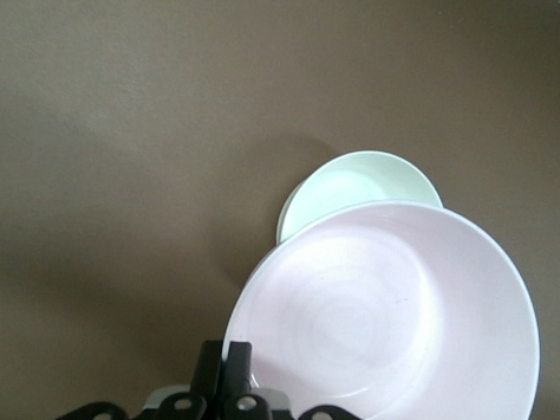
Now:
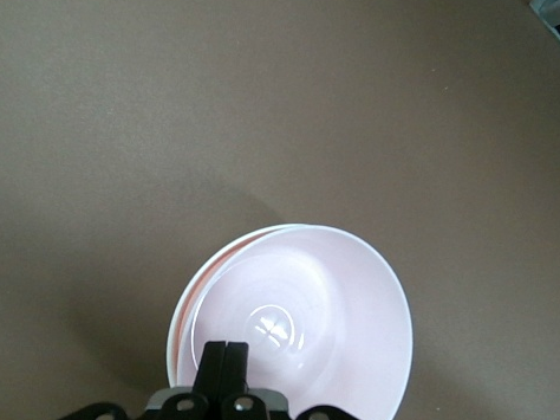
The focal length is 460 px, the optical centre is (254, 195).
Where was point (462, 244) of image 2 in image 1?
[475, 153]
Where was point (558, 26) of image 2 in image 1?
out of view
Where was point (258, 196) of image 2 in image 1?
[318, 136]
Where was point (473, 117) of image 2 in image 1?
[475, 49]
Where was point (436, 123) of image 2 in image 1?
[447, 58]
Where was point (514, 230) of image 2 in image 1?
[514, 137]
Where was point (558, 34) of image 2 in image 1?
out of view
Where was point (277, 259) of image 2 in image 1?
[341, 182]
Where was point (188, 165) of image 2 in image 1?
[262, 117]
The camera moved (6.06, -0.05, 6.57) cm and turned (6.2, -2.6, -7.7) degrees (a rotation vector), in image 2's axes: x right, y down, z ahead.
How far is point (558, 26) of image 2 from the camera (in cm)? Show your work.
Same point in image 1: out of view, so can't triangulate
Depth by eye: about 30.1 cm
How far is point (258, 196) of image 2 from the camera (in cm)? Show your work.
Same point in image 1: (318, 136)
Lens distortion: small
Without the rotation = (318, 136) rotated by (-6.2, 2.6, 7.7) degrees = (343, 196)
Disparity in x = 343 - 258 = 85 px
Pixels from centre = 343 - 254 = 89 px
Depth = (focal length * move right - pixels from centre * move ahead) / disparity = (460 * 6.06 - 89 * 6.57) / 85 = (2787.6 - 584.73) / 85 = 2202.87 / 85 = 25.9 cm
